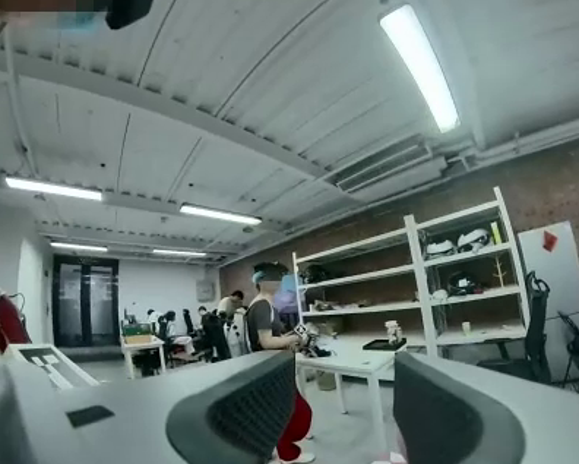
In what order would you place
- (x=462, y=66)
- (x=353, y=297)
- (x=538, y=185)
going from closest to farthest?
(x=462, y=66) → (x=538, y=185) → (x=353, y=297)

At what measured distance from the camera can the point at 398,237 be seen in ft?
8.597

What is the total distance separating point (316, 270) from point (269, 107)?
2.614 meters

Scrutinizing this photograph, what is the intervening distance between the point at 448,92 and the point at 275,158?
1793 millimetres

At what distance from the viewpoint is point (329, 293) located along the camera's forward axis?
12.995 ft

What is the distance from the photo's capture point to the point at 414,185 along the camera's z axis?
2.835 m

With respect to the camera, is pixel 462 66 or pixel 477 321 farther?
pixel 477 321

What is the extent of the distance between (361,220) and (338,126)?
1.917 meters

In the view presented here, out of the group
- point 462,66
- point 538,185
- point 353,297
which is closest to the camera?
point 462,66

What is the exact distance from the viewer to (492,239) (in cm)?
175.9

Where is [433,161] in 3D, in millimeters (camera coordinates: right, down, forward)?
(1666, -878, 2217)

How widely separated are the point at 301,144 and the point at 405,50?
1607 millimetres

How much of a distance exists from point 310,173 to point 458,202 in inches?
80.83

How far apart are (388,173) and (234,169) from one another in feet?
6.532

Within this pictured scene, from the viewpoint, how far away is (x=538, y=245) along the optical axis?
1.216 meters

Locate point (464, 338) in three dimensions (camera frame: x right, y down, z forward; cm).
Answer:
(170.5, 109.0, 162.6)

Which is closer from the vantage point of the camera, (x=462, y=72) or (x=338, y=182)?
(x=462, y=72)

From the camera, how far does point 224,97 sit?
186.7cm

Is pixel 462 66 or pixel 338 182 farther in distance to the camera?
pixel 338 182

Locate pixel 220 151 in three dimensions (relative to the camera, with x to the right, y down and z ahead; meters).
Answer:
(-0.833, -0.934, 2.596)

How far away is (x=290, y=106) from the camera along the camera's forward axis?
1.983 metres

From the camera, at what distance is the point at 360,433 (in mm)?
1451

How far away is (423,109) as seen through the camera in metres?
1.844
